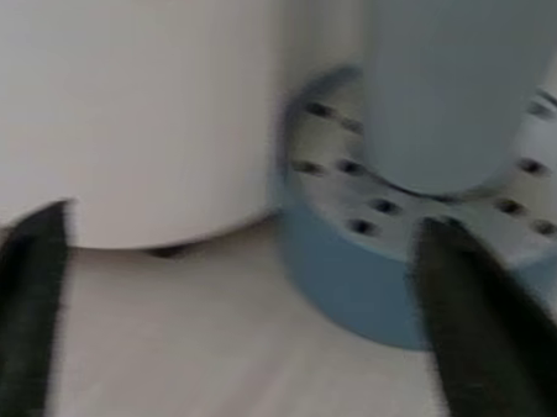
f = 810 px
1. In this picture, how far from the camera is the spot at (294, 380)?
303 millimeters
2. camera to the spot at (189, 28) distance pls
259 millimeters
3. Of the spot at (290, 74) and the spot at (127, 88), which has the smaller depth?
the spot at (127, 88)
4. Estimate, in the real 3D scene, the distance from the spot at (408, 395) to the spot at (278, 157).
104 millimeters
